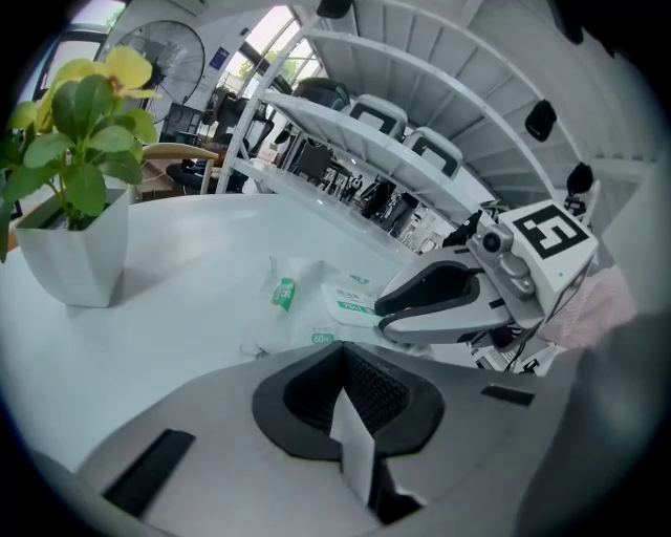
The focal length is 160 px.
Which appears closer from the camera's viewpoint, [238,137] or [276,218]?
[276,218]

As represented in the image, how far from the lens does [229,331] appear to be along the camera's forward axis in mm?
105

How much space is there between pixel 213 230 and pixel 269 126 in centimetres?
146.7

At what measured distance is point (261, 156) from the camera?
4429mm

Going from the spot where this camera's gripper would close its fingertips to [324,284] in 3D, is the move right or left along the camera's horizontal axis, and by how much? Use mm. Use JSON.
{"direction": "left", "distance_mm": 23}

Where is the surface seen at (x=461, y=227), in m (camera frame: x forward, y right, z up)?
(0.522, 0.482, 0.153)

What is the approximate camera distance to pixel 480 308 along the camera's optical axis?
0.09 meters

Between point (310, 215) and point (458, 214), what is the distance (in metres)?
0.79

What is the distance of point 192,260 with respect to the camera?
130mm

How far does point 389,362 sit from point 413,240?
15.038ft

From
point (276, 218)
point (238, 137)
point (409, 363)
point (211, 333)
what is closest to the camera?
point (409, 363)

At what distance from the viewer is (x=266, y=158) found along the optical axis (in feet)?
14.47

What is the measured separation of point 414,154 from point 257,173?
2.251 ft

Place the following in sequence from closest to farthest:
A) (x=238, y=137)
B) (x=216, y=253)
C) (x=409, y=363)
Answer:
1. (x=409, y=363)
2. (x=216, y=253)
3. (x=238, y=137)

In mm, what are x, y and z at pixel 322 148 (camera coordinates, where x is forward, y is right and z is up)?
(1668, -208, 1439)

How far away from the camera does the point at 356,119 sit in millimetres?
600

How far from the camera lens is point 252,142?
3.96 metres

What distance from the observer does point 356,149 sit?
0.88m

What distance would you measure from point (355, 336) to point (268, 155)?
20.105 feet

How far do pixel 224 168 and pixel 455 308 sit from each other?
101.9 cm

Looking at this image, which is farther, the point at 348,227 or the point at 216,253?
the point at 348,227

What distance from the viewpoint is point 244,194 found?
13.06 inches

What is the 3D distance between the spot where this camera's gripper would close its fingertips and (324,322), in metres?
0.02

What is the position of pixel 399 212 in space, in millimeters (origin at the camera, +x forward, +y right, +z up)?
(2968, 1215, 1074)

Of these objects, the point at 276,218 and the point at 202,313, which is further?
the point at 276,218

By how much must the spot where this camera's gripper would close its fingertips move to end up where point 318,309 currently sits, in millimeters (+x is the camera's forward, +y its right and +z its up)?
(17, -25, 17)

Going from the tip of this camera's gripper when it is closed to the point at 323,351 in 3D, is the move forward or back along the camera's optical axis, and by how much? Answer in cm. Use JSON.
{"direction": "back", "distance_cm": 1.9}
